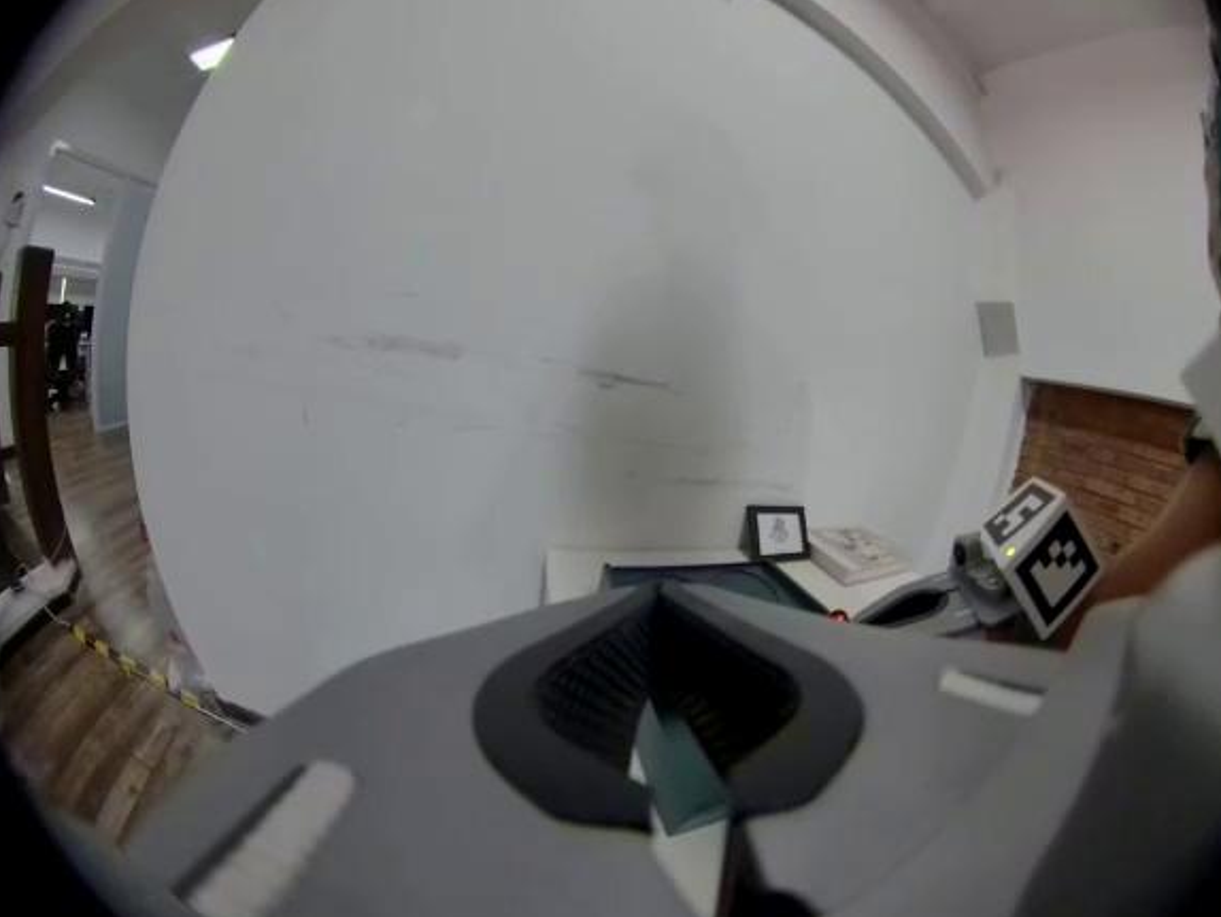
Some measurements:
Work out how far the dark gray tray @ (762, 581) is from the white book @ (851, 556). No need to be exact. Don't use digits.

thirty-two centimetres

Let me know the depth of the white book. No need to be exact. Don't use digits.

fifty-six centimetres

